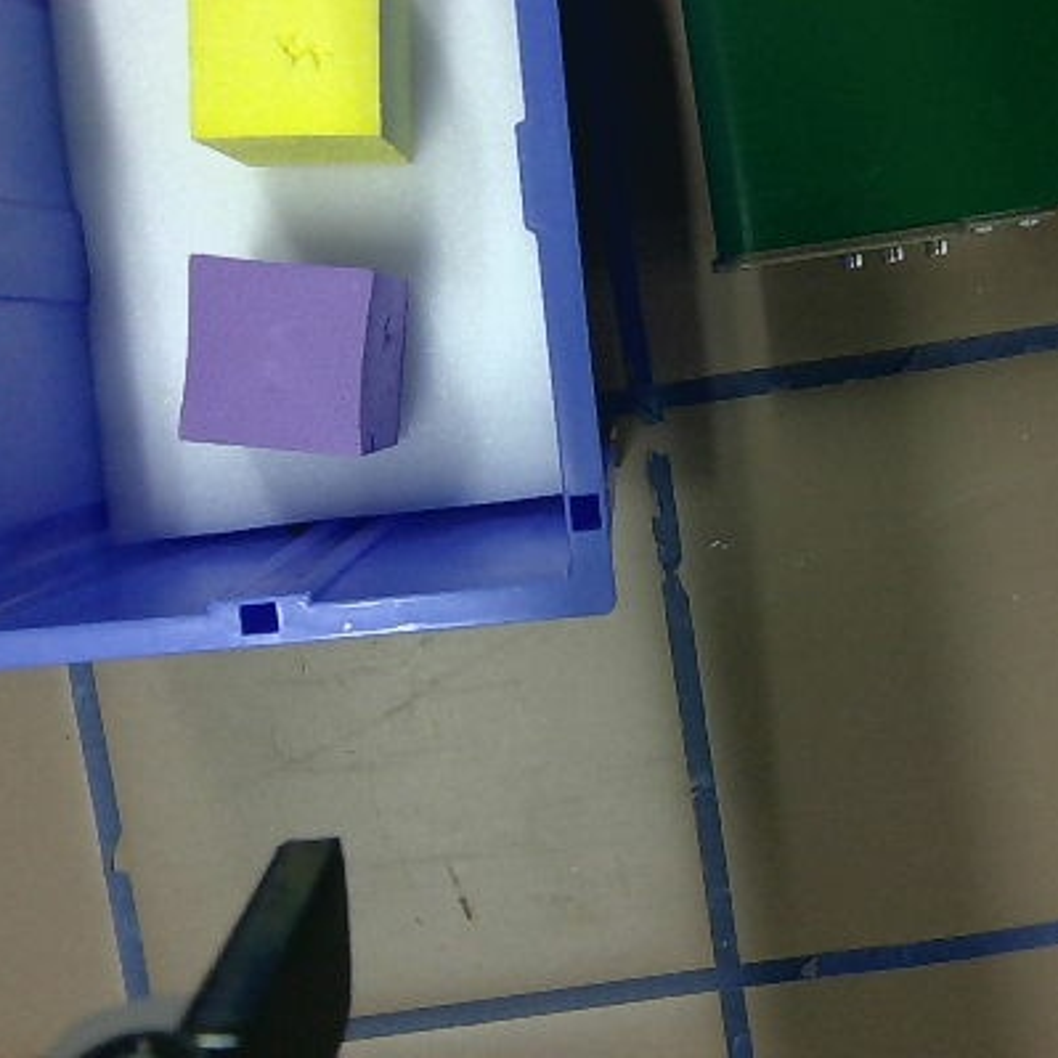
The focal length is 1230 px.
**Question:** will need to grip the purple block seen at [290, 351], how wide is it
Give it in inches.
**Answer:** Best guess: 2.9 inches.

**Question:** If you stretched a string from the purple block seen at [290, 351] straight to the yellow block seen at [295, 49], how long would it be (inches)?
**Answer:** About 3.7 inches apart.

